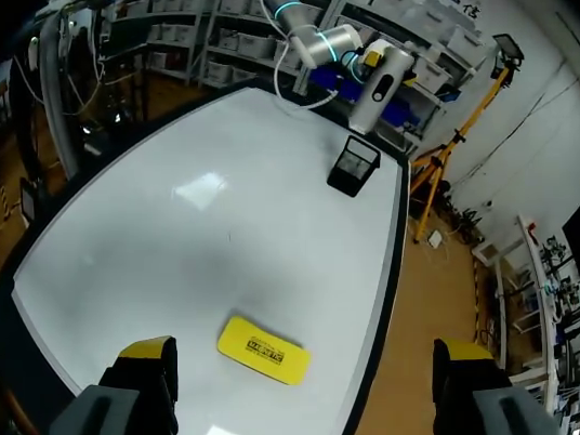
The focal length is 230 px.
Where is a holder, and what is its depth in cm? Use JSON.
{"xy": [351, 168], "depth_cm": 43.7}
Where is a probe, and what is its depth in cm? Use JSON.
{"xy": [374, 87], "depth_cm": 30.7}
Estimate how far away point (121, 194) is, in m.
0.298
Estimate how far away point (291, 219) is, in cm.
39.6
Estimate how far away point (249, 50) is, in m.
1.508
